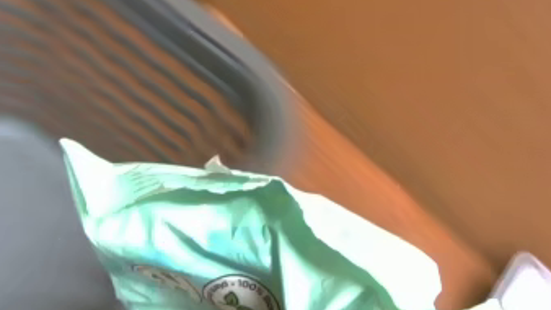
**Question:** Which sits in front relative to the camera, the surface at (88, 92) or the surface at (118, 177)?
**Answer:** surface at (118, 177)

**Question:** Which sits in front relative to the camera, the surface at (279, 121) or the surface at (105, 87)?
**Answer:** surface at (279, 121)

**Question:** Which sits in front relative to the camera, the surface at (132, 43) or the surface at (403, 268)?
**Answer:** surface at (403, 268)

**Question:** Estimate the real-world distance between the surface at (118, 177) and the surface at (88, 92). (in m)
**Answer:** 0.414

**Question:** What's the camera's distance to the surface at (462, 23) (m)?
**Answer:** 0.598

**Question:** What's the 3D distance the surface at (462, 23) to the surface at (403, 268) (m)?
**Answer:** 0.564

